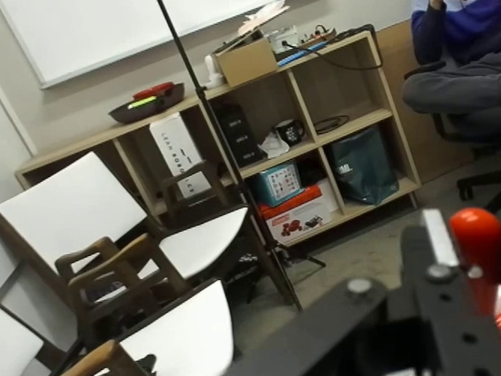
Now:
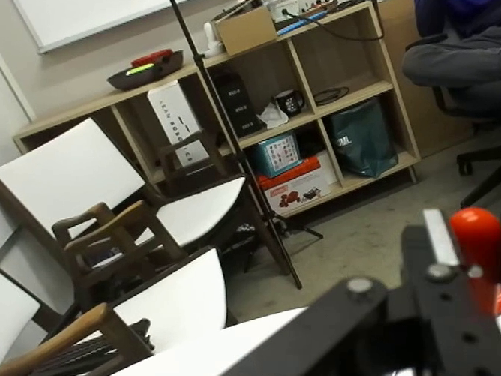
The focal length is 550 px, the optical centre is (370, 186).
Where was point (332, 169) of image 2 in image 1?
[333, 197]
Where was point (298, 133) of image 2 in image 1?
[299, 162]
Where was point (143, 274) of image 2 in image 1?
[146, 307]
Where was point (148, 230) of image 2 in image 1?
[151, 263]
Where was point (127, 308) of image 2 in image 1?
[132, 343]
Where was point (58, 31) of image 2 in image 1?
[60, 67]
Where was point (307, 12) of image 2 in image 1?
[307, 43]
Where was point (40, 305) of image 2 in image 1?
[43, 343]
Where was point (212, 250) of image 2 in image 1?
[217, 282]
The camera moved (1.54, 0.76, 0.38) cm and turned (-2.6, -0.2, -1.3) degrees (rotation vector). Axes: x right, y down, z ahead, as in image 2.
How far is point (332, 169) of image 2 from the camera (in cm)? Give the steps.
Match in image 1: (333, 197)
Lens distortion: small
With the camera's turn undone = (333, 197) rotated by (2.6, 0.2, 1.3) degrees = (335, 171)
Shift in x = 335 - 332 = 3 px, too small to triangulate
Estimated depth ≈ 226.9 cm
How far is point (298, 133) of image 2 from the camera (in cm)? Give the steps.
Match in image 1: (299, 162)
Lens distortion: small
With the camera's turn undone = (299, 162) rotated by (2.6, 0.2, 1.3) degrees = (302, 135)
Shift in x = 302 - 298 = 4 px, too small to triangulate
Estimated depth ≈ 228.4 cm
